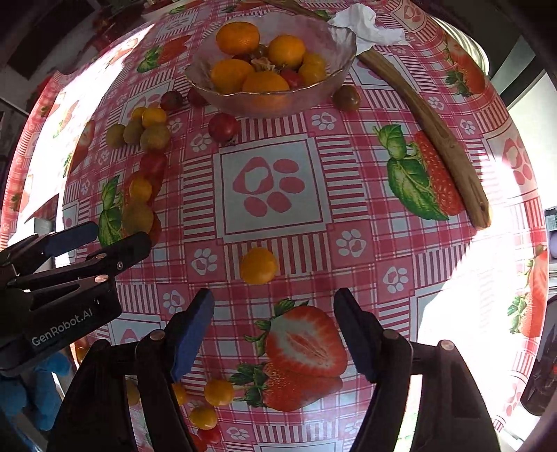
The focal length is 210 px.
Q: If I'm looking through this camera, how far away is point 362,66, in centimeters?
A: 14.9
Q: If I'm looking through this camera, how far away is point 156,261, in centimeters?
A: 14.6
Q: If I'm looking through this camera, how far away is point 175,106, in centimeters?
A: 15.5
Q: If I'm looking through this camera, how far away is point 220,86, in centimeters?
A: 13.0
Q: If I'm looking through this camera, how far away is point 397,216, in centimeters?
A: 13.0
Q: If I'm looking through this camera, how far away is point 177,299, in centimeters?
A: 14.0
Q: Work out how far point 322,109 is from the camera's viewpoint. (in centimeters)
A: 14.6
